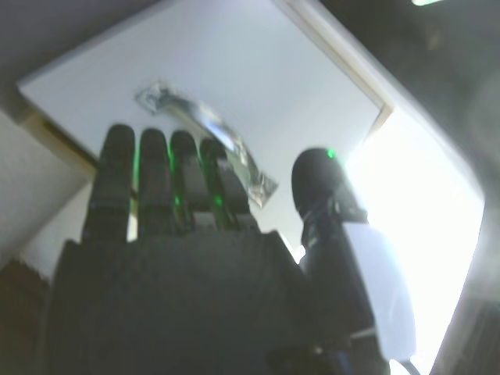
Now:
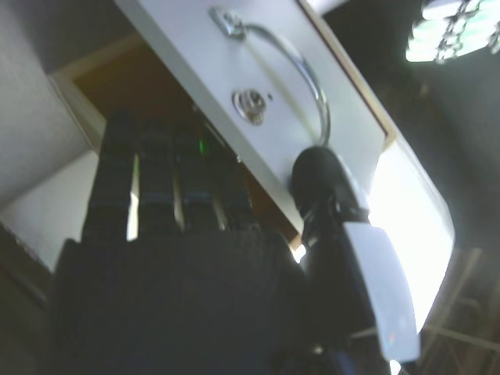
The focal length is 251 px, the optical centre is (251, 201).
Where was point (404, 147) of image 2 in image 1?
[411, 113]
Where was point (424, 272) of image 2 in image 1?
[455, 241]
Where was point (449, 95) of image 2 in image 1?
[454, 47]
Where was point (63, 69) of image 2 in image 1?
[33, 116]
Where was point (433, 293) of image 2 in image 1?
[467, 261]
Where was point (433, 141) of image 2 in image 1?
[445, 99]
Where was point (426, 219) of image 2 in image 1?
[449, 185]
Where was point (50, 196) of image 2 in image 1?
[62, 230]
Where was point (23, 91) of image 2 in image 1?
[1, 146]
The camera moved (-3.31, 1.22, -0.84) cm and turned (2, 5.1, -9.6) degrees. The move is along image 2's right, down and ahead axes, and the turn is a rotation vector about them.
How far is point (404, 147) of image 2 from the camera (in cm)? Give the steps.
Match in image 1: (411, 113)
Lens distortion: too large to triangulate
Estimated depth ≈ 68.1 cm
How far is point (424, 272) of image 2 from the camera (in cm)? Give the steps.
Match in image 1: (455, 241)
Lens distortion: too large to triangulate
Estimated depth ≈ 66.2 cm
